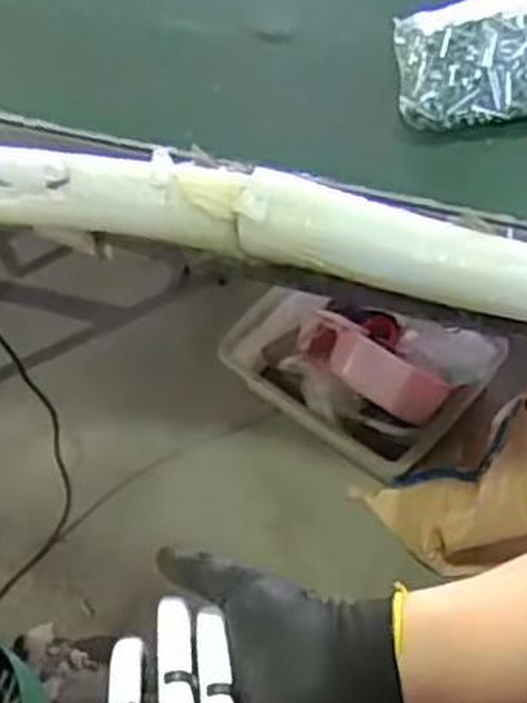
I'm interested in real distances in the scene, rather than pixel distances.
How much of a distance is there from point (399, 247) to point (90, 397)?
1.193 metres

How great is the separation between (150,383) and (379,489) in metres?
0.550

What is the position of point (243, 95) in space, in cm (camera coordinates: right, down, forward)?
(-1.9, -30.3, 110.8)

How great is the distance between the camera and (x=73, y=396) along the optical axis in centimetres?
189.0

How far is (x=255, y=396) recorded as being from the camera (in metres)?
1.895

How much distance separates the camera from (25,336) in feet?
7.281

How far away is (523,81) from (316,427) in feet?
2.911

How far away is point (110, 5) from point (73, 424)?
3.271 feet

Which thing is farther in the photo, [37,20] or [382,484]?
[382,484]

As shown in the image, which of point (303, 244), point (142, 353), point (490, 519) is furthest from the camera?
point (142, 353)

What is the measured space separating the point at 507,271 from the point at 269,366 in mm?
1249

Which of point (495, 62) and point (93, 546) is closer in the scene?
point (495, 62)

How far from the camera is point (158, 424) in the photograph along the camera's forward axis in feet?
6.286

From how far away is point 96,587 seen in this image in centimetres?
166.5

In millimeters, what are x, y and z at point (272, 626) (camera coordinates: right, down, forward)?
(5, 144, 444)

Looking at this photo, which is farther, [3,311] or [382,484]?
[3,311]

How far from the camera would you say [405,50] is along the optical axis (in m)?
0.985

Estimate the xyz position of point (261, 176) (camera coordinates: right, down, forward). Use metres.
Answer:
(0.002, -0.167, 0.890)

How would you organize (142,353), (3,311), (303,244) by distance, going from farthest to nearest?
(3,311) → (142,353) → (303,244)

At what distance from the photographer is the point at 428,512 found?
5.201 ft

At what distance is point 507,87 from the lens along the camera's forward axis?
919 mm

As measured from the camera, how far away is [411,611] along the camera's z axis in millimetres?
428

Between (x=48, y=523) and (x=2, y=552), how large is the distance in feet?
0.386
